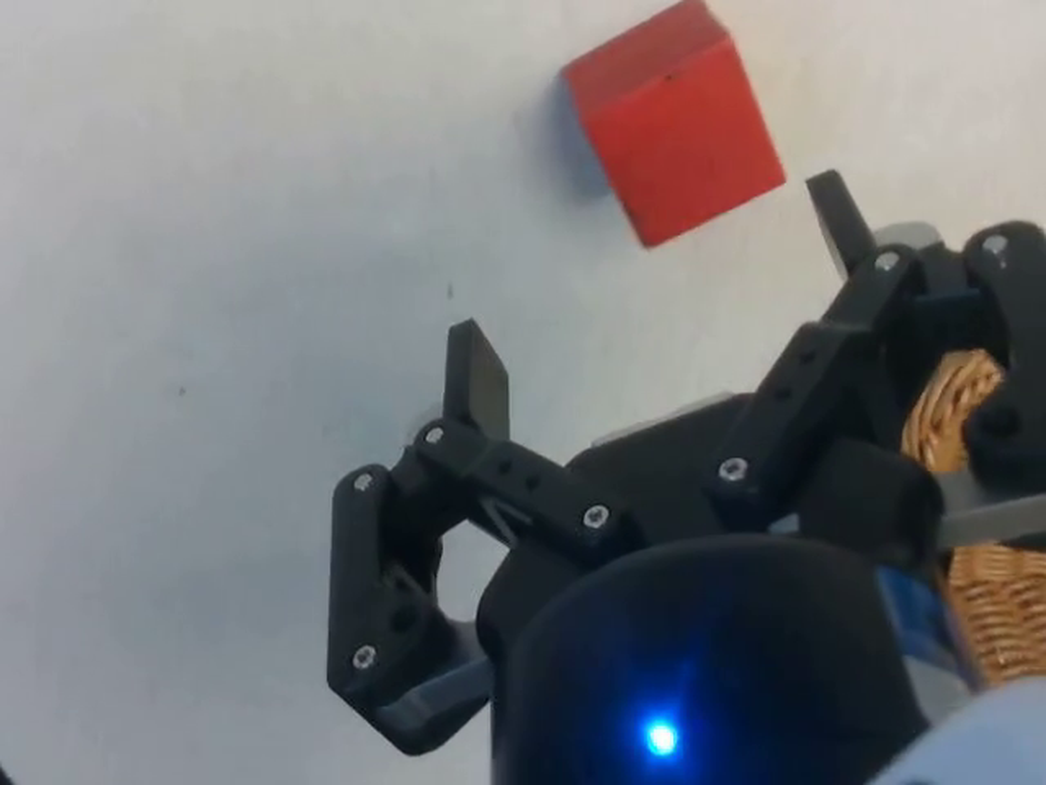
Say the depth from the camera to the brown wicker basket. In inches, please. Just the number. 18.5
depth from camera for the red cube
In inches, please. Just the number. 11.5
